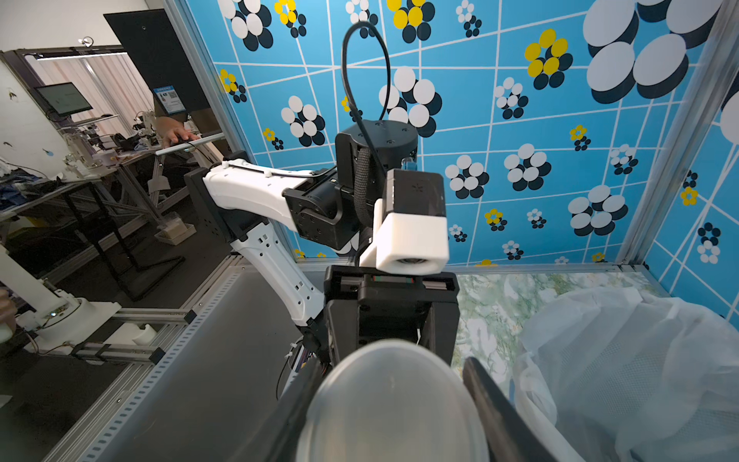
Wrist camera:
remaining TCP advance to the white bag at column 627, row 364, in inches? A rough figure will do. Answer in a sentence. In the gripper's forward direction, the gap from the tips to the white bag at column 627, row 364 measures 6 inches.
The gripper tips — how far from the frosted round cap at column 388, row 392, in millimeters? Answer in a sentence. The gap from the gripper tips to the frosted round cap at column 388, row 392 is around 23 millimeters.
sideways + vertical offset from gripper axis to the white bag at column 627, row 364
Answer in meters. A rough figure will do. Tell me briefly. Move 0.31 meters to the right and 0.21 meters down.
